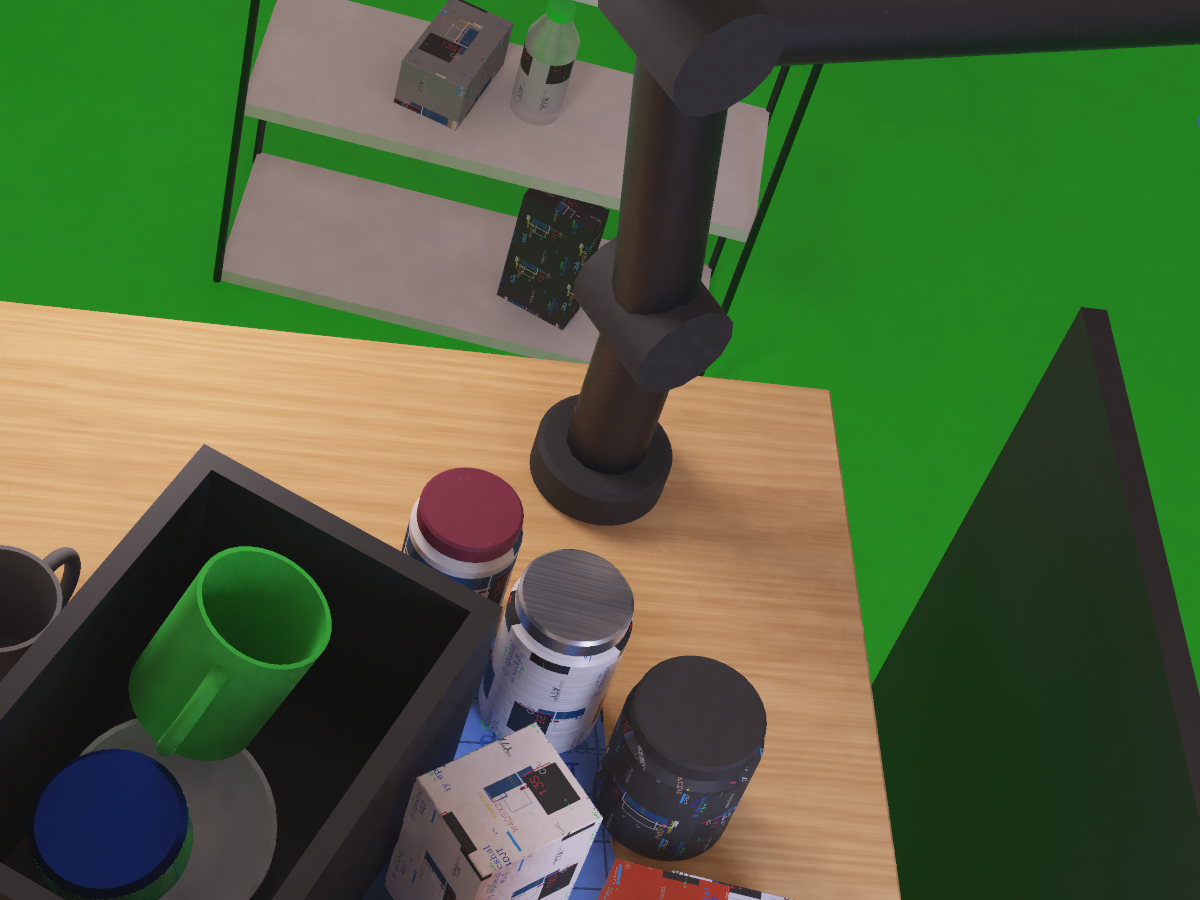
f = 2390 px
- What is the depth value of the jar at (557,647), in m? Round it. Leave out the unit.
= 1.4
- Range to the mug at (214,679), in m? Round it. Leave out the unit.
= 1.3
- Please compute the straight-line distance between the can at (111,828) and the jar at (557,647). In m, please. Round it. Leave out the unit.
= 0.3
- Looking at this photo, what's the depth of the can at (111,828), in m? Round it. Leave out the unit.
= 1.3
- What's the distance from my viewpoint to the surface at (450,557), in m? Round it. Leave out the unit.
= 1.5
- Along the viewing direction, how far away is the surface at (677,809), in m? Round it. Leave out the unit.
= 1.4
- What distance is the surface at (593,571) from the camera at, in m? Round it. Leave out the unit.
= 1.4
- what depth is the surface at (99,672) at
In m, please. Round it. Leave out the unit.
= 1.4
